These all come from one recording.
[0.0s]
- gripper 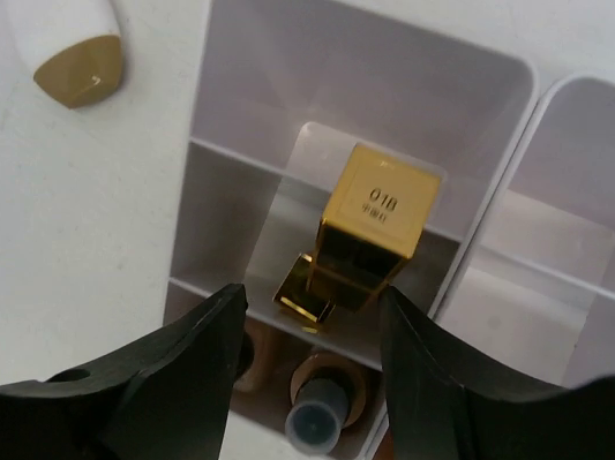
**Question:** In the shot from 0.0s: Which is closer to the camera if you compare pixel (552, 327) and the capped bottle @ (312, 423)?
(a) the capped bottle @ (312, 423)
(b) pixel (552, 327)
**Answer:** a

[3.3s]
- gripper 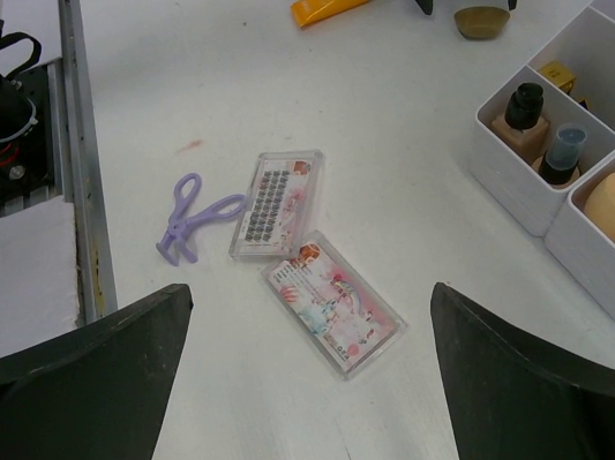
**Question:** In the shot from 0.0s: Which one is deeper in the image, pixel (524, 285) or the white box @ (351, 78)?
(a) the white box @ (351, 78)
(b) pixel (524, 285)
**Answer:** b

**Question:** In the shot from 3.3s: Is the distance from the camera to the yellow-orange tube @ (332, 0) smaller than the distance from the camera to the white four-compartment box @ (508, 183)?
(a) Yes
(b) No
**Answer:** b

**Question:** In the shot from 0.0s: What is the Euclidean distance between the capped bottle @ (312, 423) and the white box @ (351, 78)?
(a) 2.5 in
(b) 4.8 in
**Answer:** b

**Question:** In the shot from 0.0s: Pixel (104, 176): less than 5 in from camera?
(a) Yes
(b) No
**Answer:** b

